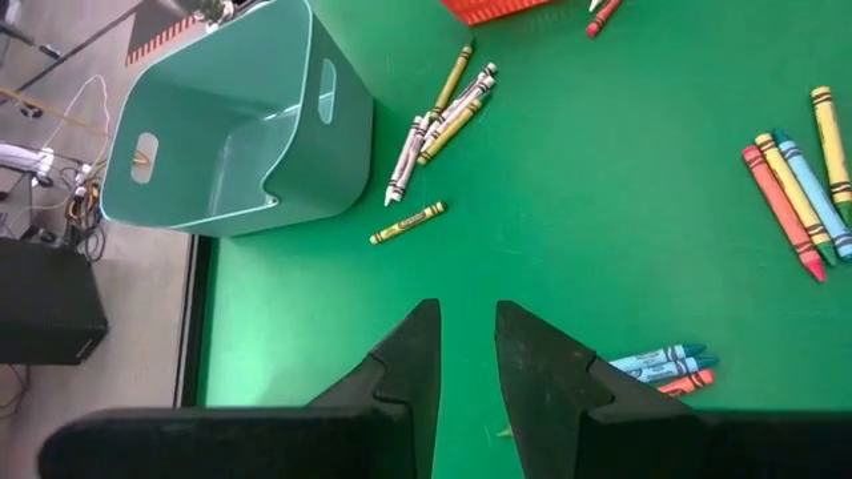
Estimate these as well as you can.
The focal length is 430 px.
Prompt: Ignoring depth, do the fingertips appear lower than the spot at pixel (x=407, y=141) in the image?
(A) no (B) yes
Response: (B)

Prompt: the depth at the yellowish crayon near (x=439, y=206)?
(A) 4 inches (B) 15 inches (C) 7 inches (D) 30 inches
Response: (B)

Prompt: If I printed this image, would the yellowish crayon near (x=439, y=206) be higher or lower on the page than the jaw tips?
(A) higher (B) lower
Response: (A)

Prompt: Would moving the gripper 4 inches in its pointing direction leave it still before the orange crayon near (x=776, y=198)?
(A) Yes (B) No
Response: (A)

